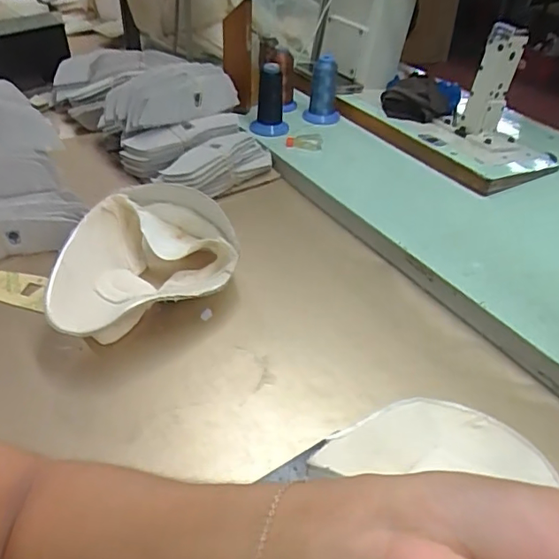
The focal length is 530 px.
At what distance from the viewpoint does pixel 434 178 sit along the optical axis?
0.824 m

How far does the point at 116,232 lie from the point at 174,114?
0.269 m

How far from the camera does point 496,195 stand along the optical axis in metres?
0.807

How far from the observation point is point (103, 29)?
1.356 metres

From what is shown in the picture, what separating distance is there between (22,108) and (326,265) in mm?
471

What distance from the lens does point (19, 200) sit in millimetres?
699

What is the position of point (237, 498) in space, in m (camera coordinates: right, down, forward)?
(-0.018, 0.093, 0.226)

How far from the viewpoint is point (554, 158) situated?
90.8cm

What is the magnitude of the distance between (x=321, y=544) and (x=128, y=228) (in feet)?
1.790

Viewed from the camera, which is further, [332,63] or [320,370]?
[332,63]

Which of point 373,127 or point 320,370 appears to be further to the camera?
point 373,127

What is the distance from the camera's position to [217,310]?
0.641 meters

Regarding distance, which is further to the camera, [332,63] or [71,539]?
[332,63]

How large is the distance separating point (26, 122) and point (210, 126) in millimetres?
271

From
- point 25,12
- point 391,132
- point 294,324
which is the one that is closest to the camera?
point 294,324

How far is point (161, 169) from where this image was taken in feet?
2.575

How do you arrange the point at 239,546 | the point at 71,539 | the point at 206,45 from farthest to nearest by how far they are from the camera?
the point at 206,45, the point at 71,539, the point at 239,546

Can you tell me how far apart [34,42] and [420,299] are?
0.939m

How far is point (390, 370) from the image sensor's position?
55.8cm

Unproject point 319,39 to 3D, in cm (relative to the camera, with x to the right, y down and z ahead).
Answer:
(8.6, -51.4, 114.4)

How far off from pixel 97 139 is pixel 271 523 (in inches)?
34.53

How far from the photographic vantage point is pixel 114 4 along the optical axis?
127.3 cm

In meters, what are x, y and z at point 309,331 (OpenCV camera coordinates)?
(0.034, 0.060, 0.617)
